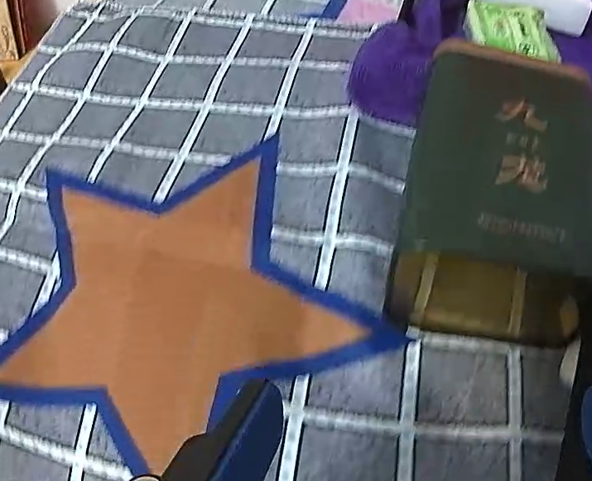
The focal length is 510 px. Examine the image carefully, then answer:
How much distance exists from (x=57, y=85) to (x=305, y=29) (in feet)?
0.546

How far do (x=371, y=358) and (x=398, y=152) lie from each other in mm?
110

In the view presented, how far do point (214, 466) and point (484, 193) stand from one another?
0.125 metres

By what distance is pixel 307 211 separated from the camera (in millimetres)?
236

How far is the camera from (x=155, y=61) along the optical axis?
30.3 centimetres

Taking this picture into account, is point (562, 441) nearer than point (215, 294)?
Yes

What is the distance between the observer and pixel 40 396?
0.193 m

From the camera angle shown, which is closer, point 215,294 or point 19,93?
point 215,294

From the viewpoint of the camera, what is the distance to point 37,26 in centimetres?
66.2

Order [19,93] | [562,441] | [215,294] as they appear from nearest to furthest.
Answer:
[562,441], [215,294], [19,93]

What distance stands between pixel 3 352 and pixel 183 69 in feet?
0.622

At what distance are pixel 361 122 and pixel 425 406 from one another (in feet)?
0.485

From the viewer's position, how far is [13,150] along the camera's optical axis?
0.265 m

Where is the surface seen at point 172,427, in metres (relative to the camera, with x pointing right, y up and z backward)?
(-0.051, -0.070, -0.186)

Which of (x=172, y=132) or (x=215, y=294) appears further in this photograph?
(x=172, y=132)

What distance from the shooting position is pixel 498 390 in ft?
0.607

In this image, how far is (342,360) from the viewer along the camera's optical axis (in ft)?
0.648

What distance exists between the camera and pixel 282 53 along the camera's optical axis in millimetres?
301

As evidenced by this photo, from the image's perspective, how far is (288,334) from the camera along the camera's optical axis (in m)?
0.205

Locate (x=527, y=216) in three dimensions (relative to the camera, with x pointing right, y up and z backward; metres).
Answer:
(0.076, 0.008, -0.157)

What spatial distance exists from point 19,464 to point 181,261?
0.383 ft

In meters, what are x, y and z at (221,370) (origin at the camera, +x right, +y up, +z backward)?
(-0.031, -0.050, -0.197)

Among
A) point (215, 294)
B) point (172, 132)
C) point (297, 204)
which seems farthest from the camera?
point (172, 132)
